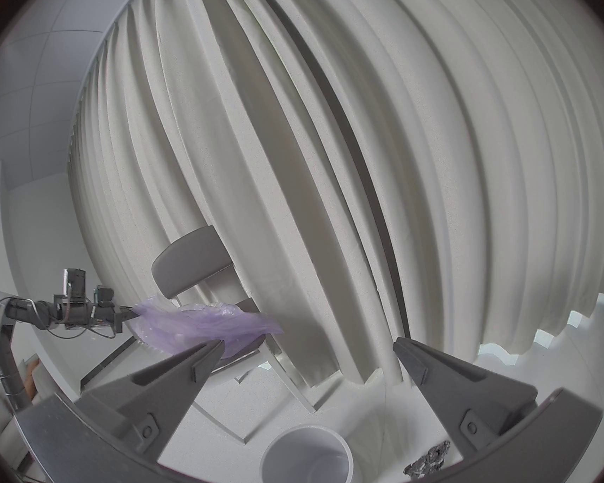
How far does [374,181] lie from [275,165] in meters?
0.220

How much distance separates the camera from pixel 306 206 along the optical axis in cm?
43.4

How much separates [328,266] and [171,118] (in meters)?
0.785

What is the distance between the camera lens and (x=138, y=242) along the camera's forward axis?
80.2 cm

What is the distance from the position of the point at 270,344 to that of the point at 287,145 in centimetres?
63.3

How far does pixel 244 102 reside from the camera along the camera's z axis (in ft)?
1.193

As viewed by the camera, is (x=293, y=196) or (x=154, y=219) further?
(x=154, y=219)

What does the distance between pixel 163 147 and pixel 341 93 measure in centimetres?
80.0

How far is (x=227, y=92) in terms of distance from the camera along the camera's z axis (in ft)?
1.283

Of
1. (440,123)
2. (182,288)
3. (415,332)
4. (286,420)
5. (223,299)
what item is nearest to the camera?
(440,123)

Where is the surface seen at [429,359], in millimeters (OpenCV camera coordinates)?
(54, 49, 57)

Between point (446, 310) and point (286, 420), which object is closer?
point (446, 310)

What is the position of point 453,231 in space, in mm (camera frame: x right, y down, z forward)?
(346, -28, 341)

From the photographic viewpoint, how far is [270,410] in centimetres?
59.5

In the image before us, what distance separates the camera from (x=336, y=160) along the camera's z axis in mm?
334

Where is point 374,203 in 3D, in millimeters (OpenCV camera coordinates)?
(160, -84, 380)

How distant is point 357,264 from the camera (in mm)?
403

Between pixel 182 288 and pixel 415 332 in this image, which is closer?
pixel 415 332

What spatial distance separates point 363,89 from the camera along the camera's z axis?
0.317 m

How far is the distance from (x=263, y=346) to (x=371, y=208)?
0.456 meters

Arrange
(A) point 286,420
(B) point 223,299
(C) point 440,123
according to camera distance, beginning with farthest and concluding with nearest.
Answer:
(B) point 223,299 → (A) point 286,420 → (C) point 440,123

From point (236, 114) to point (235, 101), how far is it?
0.037 m

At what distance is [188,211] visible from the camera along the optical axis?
2.382 feet
